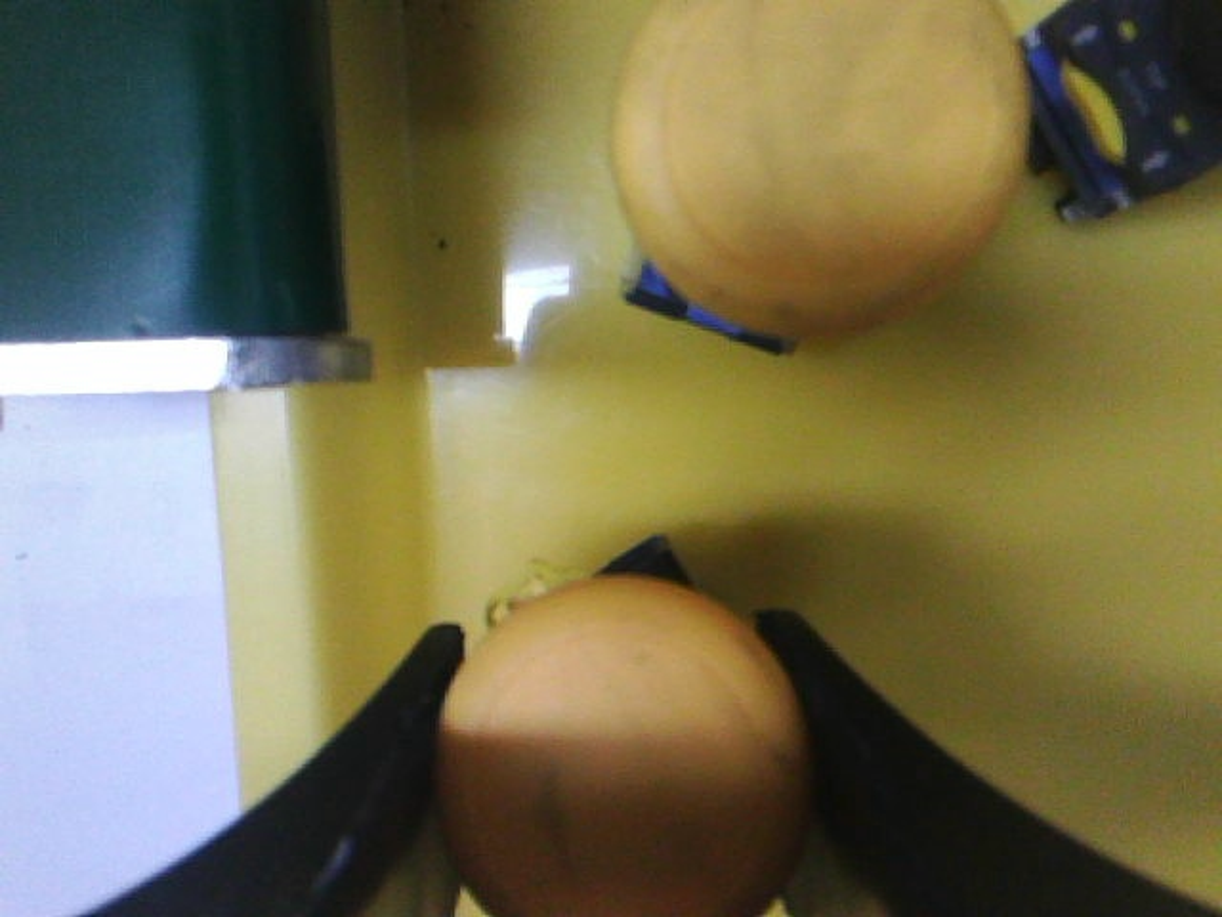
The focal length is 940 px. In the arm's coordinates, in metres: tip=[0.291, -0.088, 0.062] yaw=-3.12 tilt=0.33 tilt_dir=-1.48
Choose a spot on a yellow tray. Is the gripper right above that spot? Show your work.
Yellow tray: at (993, 575)
Where the gripper would land: (628, 694)
Offset right in the picture ≈ 0.062 m
Offset up in the picture ≈ 0.005 m
Picture right, in the arm's axes = (cos(yaw), sin(yaw)) = (cos(-3.12), sin(-3.12)) = (-1.000, -0.022)
Picture up, in the arm's axes = (-sin(yaw), cos(yaw)) = (0.022, -1.000)
Move = offset right · picture right + offset up · picture up = 0.062 · (-1.000, -0.022) + 0.005 · (0.022, -1.000) = (-0.062, -0.006) m
Target = tip + move = (0.291, -0.088) + (-0.062, -0.006) = (0.229, -0.094) m
Length of the move = √((-0.062)² + (-0.006)²) = 0.062 m
Lined up (within 0.02 m)? 0.062 ≥ 0.02, so no
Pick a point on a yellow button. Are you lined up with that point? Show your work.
Yellow button: at (1095, 113)
Where the gripper would land: (628, 694)
Offset right in the picture ≈ 0.063 m
Offset up in the picture ≈ 0.073 m
Picture right, in the arm's axes = (cos(yaw), sin(yaw)) = (cos(-3.12), sin(-3.12)) = (-1.000, -0.022)
Picture up, in the arm's axes = (-sin(yaw), cos(yaw)) = (0.022, -1.000)
Move = offset right · picture right + offset up · picture up = 0.063 · (-1.000, -0.022) + 0.073 · (0.022, -1.000) = (-0.061, -0.074) m
Target = tip + move = (0.291, -0.088) + (-0.061, -0.074) = (0.230, -0.162) m
Length of the move = √((-0.061)² + (-0.074)²) = 0.096 m
Lined up (within 0.02 m)? 0.096 ≥ 0.02, so no
